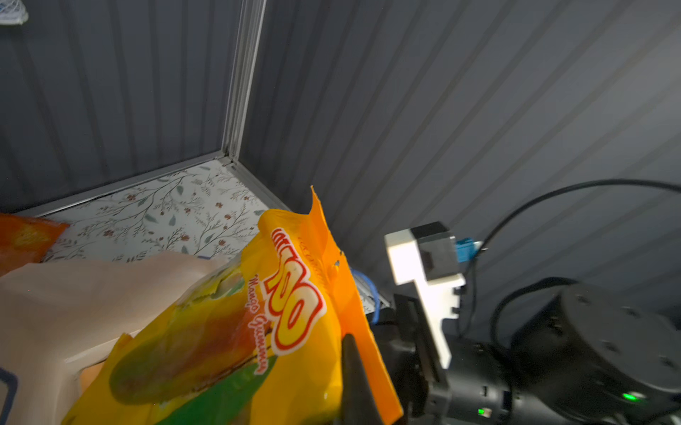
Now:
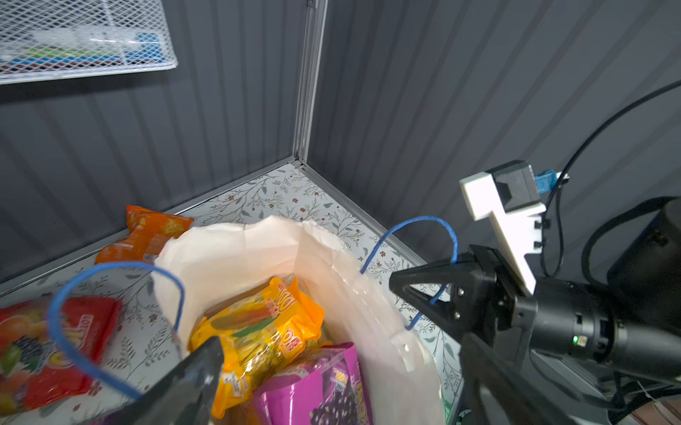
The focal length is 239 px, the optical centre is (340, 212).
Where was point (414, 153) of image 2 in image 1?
[352, 168]
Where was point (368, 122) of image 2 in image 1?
[308, 129]
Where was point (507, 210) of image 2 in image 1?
[428, 279]
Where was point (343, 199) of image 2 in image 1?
[277, 205]
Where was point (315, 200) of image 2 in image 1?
[244, 206]
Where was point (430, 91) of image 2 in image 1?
[370, 110]
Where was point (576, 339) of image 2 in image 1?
[481, 411]
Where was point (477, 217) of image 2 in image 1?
[398, 282]
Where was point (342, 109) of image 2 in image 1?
[280, 109]
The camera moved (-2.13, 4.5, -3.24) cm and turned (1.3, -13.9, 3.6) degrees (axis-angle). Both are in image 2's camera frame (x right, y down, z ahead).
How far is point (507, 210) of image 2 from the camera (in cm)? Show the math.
In image 1: (428, 279)
Lens distortion: small
Without the rotation = (428, 279) rotated by (-1.3, 13.9, -3.6) degrees = (508, 286)
Shift in y = 286 - 210 = 76 px
Pixels from centre = 286 - 212 = 74 px
Depth = (focal length * move down - pixels from centre * move ahead) / shift = (239 * 4.5 - 74 * (-3.24)) / 76 = (1075.5 - (-239.76)) / 76 = 1315.26 / 76 = 17.3 cm
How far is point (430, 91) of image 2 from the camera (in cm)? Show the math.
In image 1: (370, 110)
Lens distortion: small, but non-square pixels can throw off triangulation
Depth by eye ~ 51.5 cm
